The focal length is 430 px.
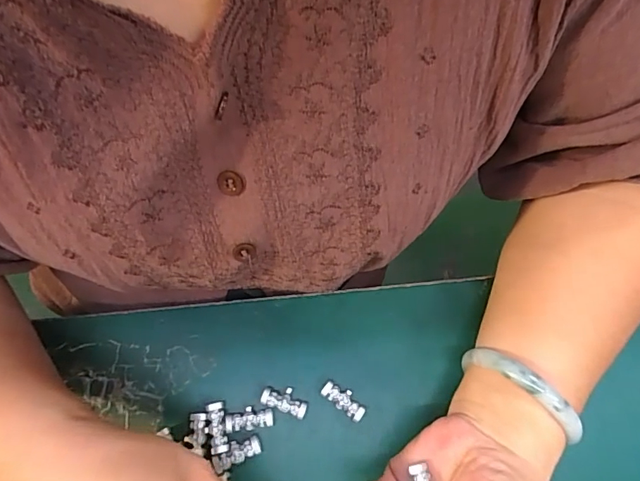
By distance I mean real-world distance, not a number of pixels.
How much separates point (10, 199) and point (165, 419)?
16.6 centimetres

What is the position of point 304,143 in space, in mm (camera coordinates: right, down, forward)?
(-7, -45, 200)

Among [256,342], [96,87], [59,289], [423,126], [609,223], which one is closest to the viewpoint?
[96,87]

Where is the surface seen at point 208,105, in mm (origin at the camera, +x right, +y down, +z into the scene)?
(-47, -57, 183)

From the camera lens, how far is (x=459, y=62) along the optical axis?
7.22 inches

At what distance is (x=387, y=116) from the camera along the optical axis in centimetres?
19.3

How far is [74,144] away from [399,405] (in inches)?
9.27

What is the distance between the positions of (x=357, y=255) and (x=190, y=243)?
90 millimetres

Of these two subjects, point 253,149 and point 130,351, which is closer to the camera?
point 253,149

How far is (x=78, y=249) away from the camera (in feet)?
0.732

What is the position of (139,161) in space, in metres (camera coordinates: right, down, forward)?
(-0.079, -0.035, 0.190)

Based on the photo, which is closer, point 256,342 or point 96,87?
point 96,87

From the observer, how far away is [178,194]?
0.693ft

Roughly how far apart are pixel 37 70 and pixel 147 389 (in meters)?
0.206

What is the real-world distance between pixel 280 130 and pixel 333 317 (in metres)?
0.152

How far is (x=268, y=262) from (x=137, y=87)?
0.111 metres

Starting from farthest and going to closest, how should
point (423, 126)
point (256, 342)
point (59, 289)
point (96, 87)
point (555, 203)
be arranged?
point (59, 289) → point (256, 342) → point (555, 203) → point (423, 126) → point (96, 87)

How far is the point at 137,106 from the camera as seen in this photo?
0.185 meters

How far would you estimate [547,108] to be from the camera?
9.12 inches

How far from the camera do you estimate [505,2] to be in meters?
0.169

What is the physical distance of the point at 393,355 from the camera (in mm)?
293

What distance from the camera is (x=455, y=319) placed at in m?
0.301

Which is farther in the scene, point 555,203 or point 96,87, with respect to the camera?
point 555,203
